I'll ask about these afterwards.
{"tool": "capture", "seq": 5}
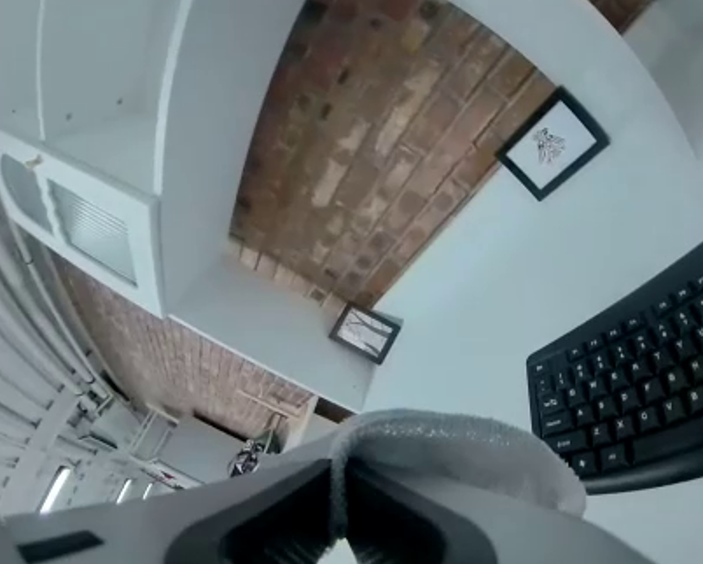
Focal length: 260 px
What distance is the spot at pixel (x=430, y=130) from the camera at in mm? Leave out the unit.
491

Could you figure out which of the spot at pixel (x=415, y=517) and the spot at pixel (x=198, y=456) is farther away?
spot at pixel (x=198, y=456)

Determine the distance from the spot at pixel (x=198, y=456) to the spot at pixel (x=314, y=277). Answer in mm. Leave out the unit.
2207

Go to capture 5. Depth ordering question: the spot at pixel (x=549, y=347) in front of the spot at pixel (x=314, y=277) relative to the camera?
yes

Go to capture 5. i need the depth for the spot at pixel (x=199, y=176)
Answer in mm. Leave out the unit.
412

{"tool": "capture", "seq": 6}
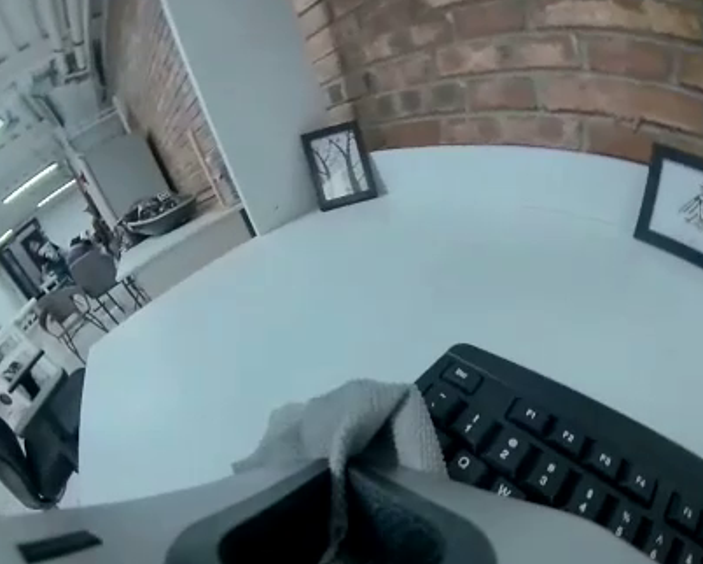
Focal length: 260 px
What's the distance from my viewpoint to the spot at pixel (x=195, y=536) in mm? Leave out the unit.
41

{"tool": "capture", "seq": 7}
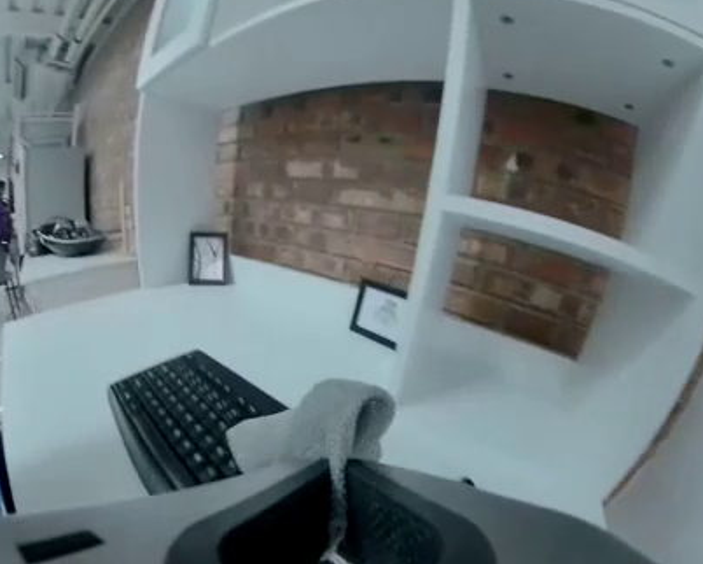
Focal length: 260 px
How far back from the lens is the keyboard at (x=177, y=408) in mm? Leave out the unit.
231

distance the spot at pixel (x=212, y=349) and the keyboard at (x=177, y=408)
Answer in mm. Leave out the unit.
167

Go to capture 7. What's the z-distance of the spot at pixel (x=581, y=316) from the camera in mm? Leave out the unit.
432

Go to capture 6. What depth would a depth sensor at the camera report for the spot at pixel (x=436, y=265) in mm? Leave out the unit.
264

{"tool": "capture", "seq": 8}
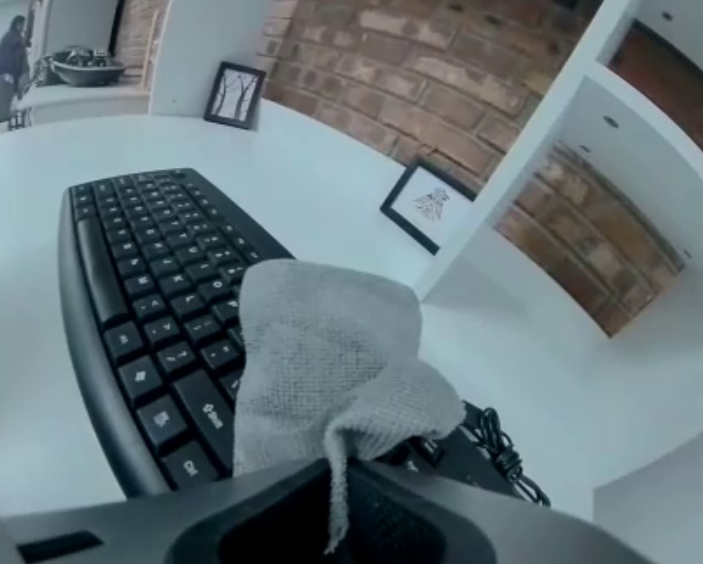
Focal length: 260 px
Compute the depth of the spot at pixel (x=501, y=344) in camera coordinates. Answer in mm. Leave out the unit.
275

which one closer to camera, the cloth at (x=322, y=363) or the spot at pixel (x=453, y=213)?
cloth at (x=322, y=363)

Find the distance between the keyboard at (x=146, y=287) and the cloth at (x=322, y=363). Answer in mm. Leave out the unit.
114

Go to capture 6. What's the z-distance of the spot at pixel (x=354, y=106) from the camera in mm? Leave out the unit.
564

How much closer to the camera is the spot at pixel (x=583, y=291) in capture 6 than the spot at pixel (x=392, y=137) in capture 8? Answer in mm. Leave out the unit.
350

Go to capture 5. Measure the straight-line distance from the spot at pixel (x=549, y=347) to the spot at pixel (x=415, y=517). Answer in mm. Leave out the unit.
249

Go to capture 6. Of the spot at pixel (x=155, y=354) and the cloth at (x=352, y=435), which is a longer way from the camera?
spot at pixel (x=155, y=354)

